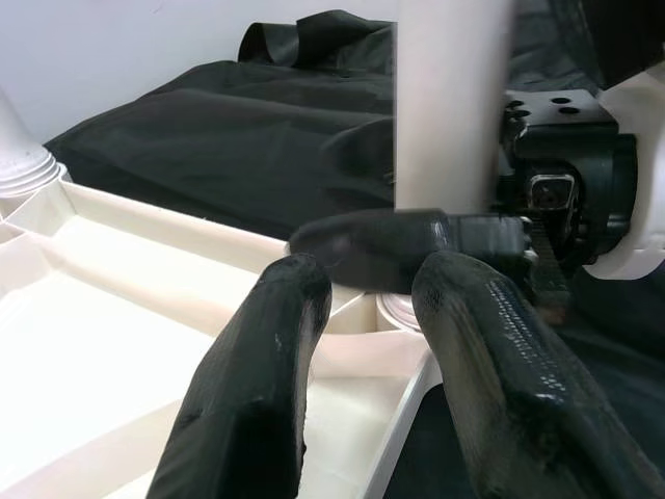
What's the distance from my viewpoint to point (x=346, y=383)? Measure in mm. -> Approx. 193 millimeters.
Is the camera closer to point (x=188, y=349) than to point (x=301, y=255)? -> No.
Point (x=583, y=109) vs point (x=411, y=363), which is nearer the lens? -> Point (x=583, y=109).
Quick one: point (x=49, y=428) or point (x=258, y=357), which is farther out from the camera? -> Point (x=49, y=428).
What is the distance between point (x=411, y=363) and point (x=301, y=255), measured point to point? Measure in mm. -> Approx. 106 millimeters.
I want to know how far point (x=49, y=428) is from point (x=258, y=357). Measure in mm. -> Approx. 184 millimeters.
